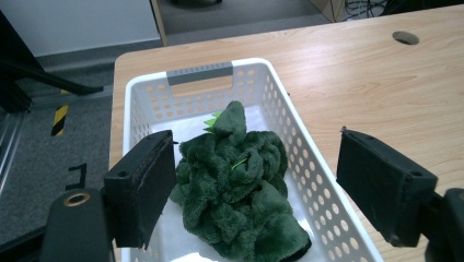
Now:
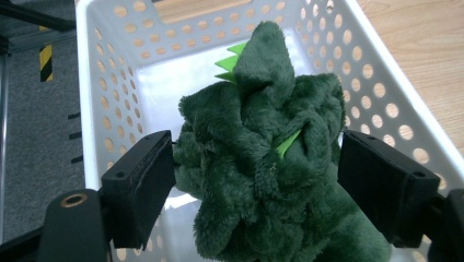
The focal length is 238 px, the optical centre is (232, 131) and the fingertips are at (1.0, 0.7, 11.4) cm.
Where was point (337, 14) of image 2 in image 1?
[279, 99]
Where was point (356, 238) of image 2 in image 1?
[281, 228]
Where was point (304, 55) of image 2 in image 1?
[265, 122]
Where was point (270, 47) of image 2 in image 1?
[235, 114]
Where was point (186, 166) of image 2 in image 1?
[180, 183]
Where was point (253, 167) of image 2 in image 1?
[217, 173]
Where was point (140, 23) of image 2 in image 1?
[160, 96]
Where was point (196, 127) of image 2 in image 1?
[188, 155]
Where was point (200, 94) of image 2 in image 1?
[193, 140]
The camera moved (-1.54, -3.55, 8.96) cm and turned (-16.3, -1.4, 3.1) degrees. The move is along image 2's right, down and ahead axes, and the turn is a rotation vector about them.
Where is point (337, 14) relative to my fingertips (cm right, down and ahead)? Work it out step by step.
Same point in image 1: (279, 99)
Lens distortion: small
With the camera's turn undone = (279, 99) rotated by (16.3, 1.4, -3.1) degrees = (286, 22)
Shift in x = 286 - 337 = -51 px
Pixels from centre = 286 - 232 = 54 px
Depth = (focal length · move right - pixels from centre · move ahead) / shift = (238 · (-1.54) - 54 · 8.96) / (-51) = (-366.52 - 483.84) / (-51) = -850.36 / (-51) = 16.7 cm
Right of the camera ≈ 7.5 cm
Down from the camera ≈ -8.3 cm
From the fingertips = (right, down, depth) - fingertips = (7.5, -8.3, 16.7) - (1.0, 0.7, 11.4) = (6.5, -9.0, 5.3) cm
Between the fingers? no
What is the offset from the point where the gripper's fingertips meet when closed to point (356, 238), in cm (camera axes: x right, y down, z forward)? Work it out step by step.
Same point in image 1: (281, 228)
Lens distortion: small
With the camera's turn undone = (281, 228) rotated by (16.3, 1.4, -3.1) degrees = (287, 153)
Shift in y = 153 - 238 = -85 px
Pixels from centre = 153 - 131 = 22 px
Depth = (focal length · move down - pixels from centre · move ahead) / shift = (238 · (-3.55) - 22 · 8.96) / (-85) = (-844.9 - 197.12) / (-85) = -1042.02 / (-85) = 12.3 cm
Right of the camera = (x - centre x) · depth / focal length = (356 - 232) · 12.3 / 238 = 6.4 cm
Down from the camera = (y - centre y) · depth / focal length = (238 - 131) · 12.3 / 238 = 5.5 cm
From the fingertips = (right, down, depth) - fingertips = (6.4, 5.5, 12.3) - (1.0, 0.7, 11.4) = (5.4, 4.8, 0.9) cm
Between the fingers? no
